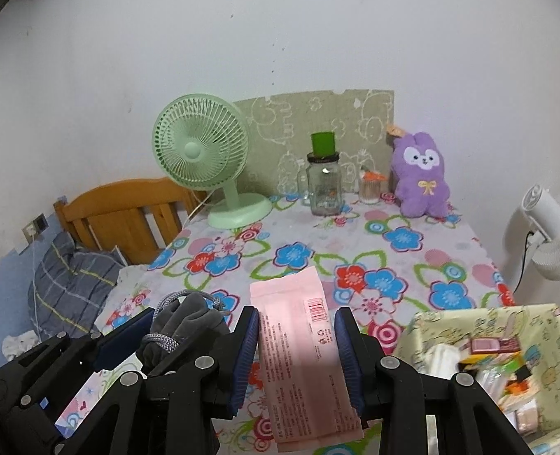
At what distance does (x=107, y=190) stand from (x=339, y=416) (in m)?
1.042

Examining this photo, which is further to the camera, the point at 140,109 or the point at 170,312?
the point at 140,109

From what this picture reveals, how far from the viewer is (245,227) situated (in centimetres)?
59.2

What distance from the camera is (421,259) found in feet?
1.295

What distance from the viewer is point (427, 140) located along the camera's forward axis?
0.528 meters

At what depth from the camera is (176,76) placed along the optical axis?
60.1cm

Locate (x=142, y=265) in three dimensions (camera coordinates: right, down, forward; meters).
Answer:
(-0.407, 0.103, 0.662)

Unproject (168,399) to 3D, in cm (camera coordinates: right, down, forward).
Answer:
(-3.6, 5.2, 6.0)

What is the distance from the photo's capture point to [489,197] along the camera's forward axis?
573 millimetres

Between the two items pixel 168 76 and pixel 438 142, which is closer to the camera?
pixel 438 142

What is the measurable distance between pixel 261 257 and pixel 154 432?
422 mm

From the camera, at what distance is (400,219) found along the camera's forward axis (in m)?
0.521

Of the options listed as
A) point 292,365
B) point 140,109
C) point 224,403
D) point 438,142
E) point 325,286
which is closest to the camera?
point 224,403

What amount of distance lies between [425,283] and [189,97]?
53.3cm

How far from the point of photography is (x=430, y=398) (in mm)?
55

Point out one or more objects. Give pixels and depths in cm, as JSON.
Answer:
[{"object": "pink packet", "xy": [303, 358], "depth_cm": 10.3}]

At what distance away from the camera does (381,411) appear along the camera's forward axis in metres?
0.057

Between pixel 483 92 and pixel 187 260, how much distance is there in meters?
0.851
